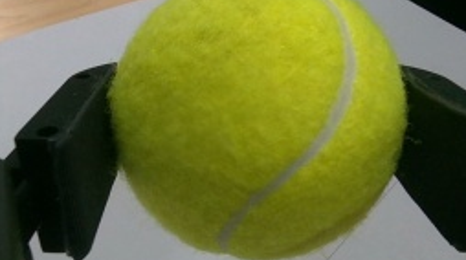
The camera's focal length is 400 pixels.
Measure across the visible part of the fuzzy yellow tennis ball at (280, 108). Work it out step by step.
Real span ≈ 6.6 cm
Edges: (116, 140), (402, 86)
Span in pixels = √((402 - 116)² + (140 - 86)²) = 291 px
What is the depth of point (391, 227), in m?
0.278
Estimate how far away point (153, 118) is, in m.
0.084
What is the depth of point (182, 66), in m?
0.080
